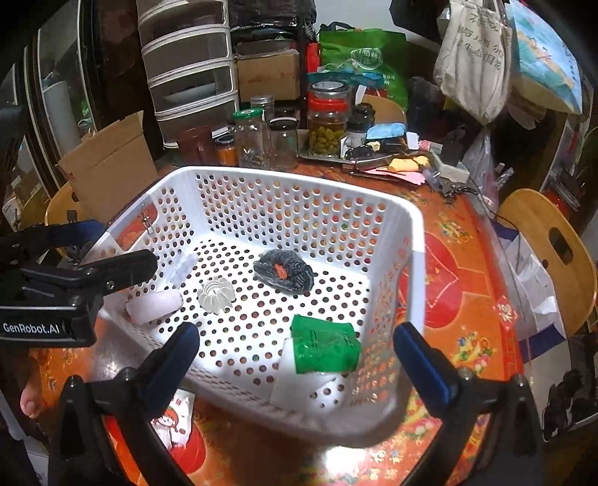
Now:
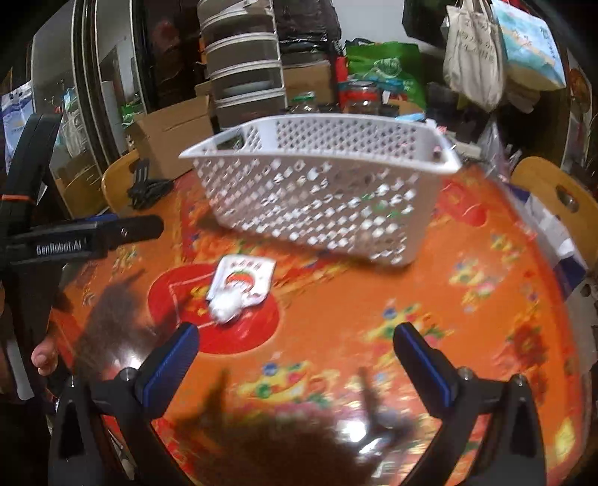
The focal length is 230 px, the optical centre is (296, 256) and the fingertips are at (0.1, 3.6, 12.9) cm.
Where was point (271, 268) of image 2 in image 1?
[191, 405]
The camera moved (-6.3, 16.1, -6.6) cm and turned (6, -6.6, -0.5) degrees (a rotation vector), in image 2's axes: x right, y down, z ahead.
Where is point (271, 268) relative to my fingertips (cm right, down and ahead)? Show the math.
Same point in image 1: (191, 405)
Lens distortion: too large to triangulate
Depth ≈ 24.5 cm
Right of the camera = (x − centre x) × depth ÷ focal length = (271 − 296) × 24.5 ÷ 230 = -2.7 cm
Down from the camera = (y − centre y) × depth ÷ focal length = (268 − 256) × 24.5 ÷ 230 = 1.3 cm
Offset = (right, down, depth) − fingertips = (-2.7, 1.3, 24.5) − (0.1, 3.6, 12.9) = (-2.8, -2.3, 11.6) cm
Would closing now pinch that exact spot? no
